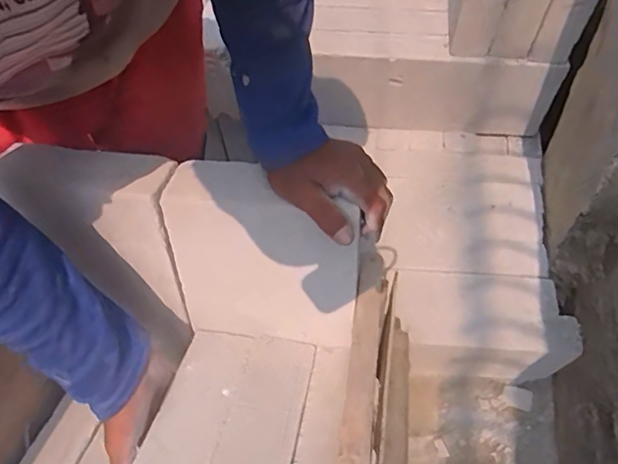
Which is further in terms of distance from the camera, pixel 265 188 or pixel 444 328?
pixel 444 328

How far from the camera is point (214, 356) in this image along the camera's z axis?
58.1cm

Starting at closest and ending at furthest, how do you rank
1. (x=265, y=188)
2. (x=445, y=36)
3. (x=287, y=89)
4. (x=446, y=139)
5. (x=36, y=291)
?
(x=36, y=291) < (x=287, y=89) < (x=265, y=188) < (x=445, y=36) < (x=446, y=139)

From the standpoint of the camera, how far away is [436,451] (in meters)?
0.987

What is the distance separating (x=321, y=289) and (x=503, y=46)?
0.690 m

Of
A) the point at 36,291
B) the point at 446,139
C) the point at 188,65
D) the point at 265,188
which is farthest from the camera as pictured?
the point at 446,139

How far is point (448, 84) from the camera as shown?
105.6 centimetres

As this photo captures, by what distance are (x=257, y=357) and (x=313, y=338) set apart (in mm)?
68

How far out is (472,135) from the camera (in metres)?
1.165

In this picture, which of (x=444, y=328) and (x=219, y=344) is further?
(x=444, y=328)

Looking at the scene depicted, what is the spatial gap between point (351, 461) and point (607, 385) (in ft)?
1.858

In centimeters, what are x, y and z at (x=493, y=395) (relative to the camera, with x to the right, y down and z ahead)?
(38.0, 33.7, 104.4)

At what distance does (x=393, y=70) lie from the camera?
105.5 centimetres

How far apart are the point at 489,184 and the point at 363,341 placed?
2.239ft

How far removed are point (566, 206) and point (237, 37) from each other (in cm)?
73.1

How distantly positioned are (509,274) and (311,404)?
1.930ft

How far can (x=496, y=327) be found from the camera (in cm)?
91.6

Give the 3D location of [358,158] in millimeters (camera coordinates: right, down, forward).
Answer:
(48, -72, 508)

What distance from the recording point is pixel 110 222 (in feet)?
1.731

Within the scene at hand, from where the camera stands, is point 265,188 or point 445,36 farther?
point 445,36

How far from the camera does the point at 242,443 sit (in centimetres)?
50.0

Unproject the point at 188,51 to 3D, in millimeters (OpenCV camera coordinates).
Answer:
(-153, -227, 658)

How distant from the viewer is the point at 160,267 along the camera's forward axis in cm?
56.2
